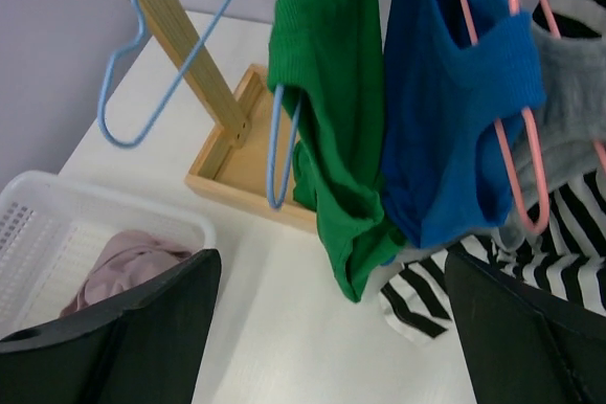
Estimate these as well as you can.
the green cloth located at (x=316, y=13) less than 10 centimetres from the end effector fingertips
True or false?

False.

